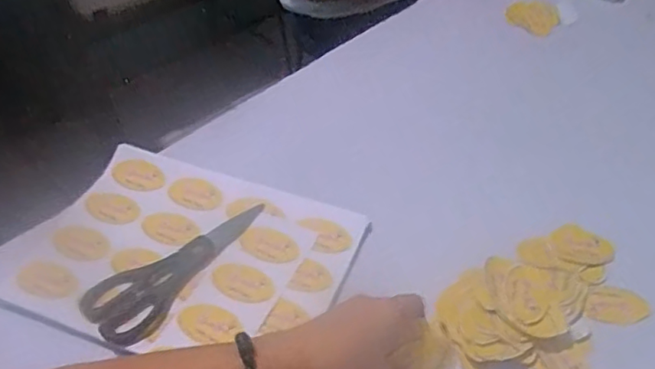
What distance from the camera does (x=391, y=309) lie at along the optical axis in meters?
0.433

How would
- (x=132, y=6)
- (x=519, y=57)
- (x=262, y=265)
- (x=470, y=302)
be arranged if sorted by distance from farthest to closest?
1. (x=132, y=6)
2. (x=519, y=57)
3. (x=262, y=265)
4. (x=470, y=302)

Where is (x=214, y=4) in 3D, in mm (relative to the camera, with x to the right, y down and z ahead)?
(-324, -517, 1652)

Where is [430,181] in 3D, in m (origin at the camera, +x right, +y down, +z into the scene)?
(0.159, -0.004, 0.891)

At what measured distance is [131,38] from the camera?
1.636 metres

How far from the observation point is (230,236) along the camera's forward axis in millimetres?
572

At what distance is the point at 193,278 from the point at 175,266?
2.3 cm

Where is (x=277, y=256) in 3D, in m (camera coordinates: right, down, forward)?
(-0.049, 0.069, 0.559)

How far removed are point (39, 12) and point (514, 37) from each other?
1.191 meters

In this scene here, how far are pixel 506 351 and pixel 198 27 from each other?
4.807ft

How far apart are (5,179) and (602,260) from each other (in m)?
1.729

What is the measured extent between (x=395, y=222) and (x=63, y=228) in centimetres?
49.9

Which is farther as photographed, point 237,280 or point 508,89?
point 508,89

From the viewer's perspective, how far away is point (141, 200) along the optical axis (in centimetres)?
61.2

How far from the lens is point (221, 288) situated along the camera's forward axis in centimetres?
53.1

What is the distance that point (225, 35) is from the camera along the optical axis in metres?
1.742

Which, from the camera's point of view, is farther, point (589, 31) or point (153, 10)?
point (153, 10)

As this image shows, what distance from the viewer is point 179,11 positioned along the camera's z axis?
64.84 inches

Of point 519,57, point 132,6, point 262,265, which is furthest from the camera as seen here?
point 132,6

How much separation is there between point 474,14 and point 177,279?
588 millimetres

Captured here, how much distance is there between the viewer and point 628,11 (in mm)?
853

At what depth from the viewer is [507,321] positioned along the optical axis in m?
0.482

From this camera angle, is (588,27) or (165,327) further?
(588,27)
